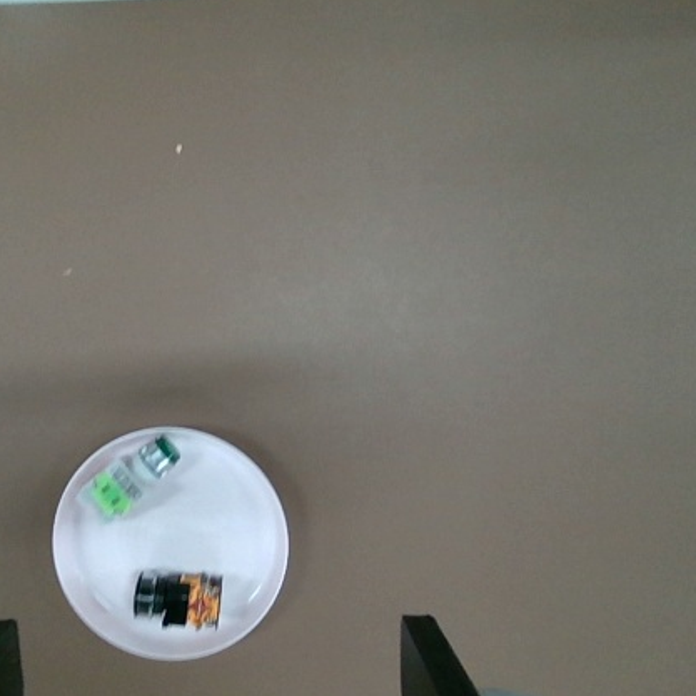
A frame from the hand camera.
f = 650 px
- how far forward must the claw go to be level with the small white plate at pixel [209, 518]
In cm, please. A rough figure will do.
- Still 34 cm.
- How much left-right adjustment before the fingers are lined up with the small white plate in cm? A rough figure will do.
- 2 cm left, roughly.
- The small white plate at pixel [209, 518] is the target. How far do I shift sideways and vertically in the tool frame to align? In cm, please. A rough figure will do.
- It's 2 cm left and 8 cm down in the gripper's frame.
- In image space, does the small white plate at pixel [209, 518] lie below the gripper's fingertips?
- No.
